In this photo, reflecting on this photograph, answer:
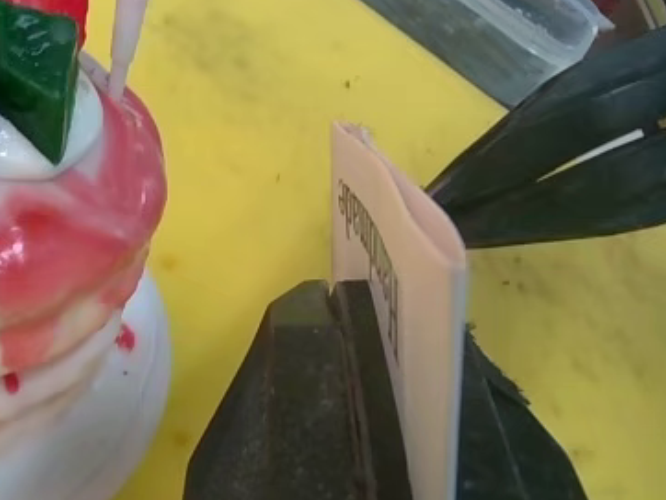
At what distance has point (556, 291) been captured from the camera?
12.27 inches

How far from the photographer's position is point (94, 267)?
12.5 cm

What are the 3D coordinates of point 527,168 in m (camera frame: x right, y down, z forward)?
(0.031, -0.013, 0.117)

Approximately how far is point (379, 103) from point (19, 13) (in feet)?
0.819

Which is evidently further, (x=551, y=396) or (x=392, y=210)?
(x=551, y=396)

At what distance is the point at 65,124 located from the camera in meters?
0.117

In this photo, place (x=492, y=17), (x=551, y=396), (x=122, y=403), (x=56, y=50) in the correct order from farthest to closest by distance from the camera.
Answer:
(x=492, y=17), (x=551, y=396), (x=122, y=403), (x=56, y=50)

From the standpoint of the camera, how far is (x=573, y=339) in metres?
0.295

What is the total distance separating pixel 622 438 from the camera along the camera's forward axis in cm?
26.7

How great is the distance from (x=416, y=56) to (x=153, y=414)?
29.6 cm

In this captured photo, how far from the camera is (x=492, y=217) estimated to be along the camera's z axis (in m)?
0.117

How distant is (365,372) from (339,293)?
0.067ft

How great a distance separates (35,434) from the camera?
14.7 centimetres

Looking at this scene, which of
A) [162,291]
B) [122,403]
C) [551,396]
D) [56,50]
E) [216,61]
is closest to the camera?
[56,50]

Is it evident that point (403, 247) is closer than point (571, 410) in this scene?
Yes

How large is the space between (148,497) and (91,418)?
0.97 inches

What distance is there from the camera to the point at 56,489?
5.69 inches

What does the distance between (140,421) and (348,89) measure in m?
0.221

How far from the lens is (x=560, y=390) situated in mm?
268

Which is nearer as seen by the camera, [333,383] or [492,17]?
[333,383]

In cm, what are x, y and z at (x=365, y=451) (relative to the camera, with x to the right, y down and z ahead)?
(0.3, 1.7, 6.2)

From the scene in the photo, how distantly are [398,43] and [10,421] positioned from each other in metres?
0.327

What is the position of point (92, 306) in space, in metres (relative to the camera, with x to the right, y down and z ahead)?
(-0.045, 0.010, 0.133)
